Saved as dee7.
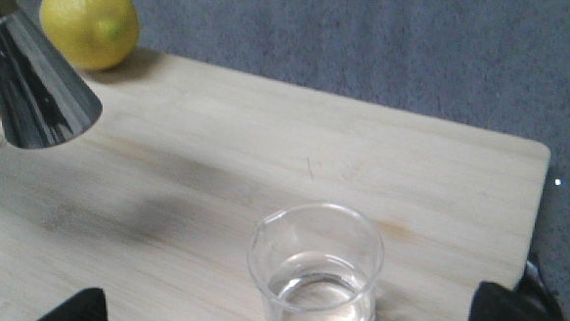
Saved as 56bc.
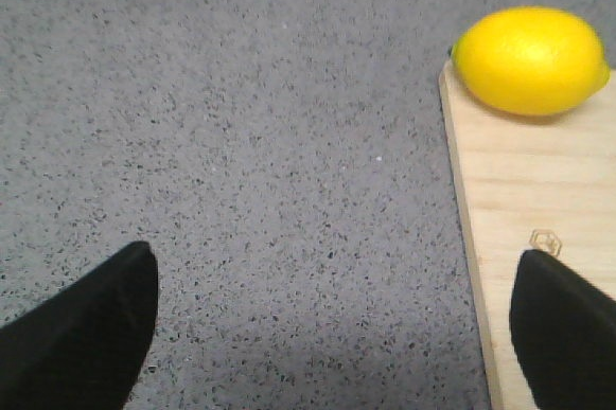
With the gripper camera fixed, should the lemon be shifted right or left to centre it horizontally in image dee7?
right
